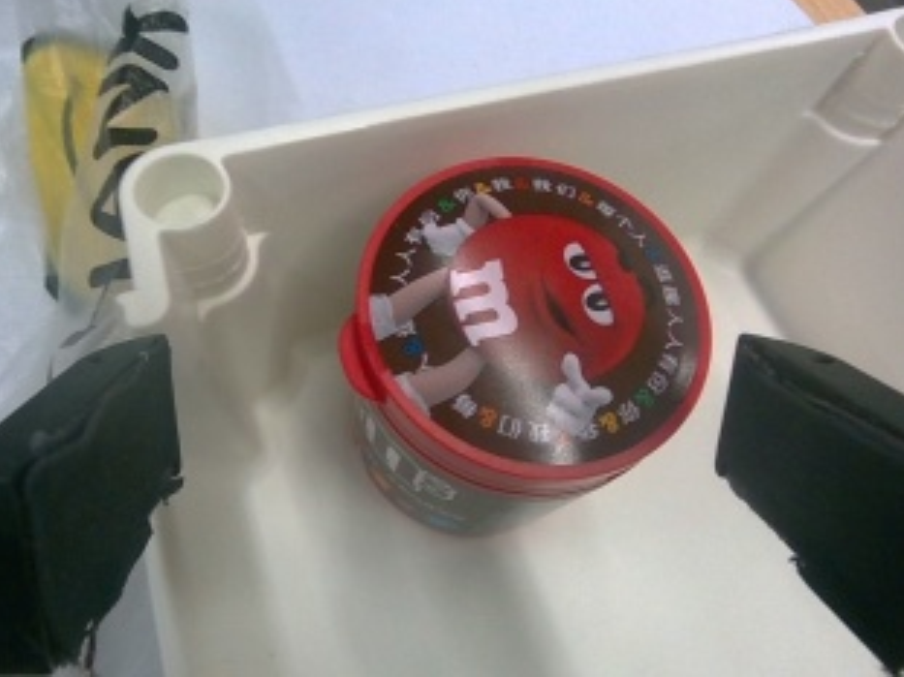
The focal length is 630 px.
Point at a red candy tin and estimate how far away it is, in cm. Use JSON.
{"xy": [524, 335], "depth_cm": 10.6}
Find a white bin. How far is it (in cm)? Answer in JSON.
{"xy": [809, 146], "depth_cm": 17.1}
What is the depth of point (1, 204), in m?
0.195
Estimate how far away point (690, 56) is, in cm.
13.6
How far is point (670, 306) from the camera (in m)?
0.112
